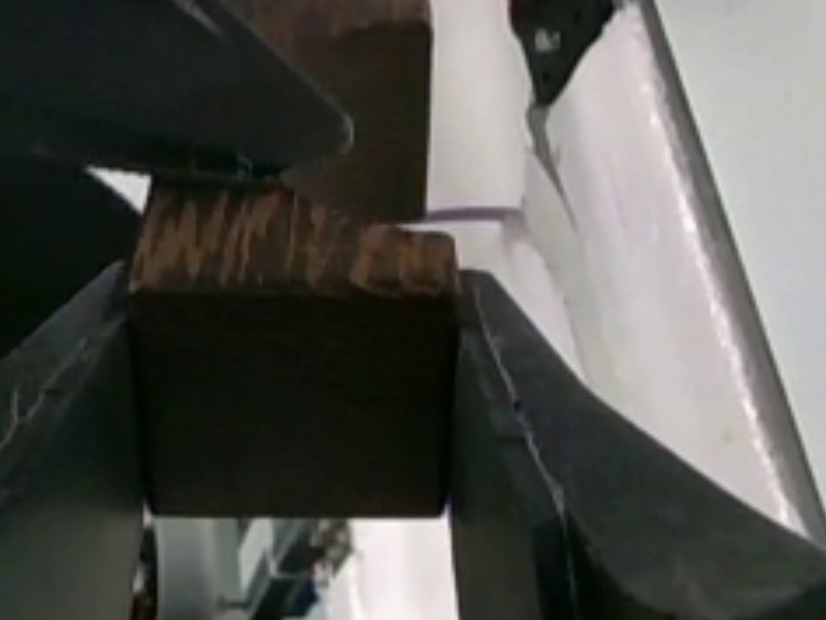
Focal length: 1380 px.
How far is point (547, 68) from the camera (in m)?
0.630
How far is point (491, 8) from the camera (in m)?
0.738
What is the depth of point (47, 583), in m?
0.098
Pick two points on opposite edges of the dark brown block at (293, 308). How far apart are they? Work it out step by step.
Real span: about 3.2 cm
Opposite edges: (285, 514), (298, 196)
Span in pixels = sqrt((298 - 285)^2 + (514 - 196)^2) = 318 px
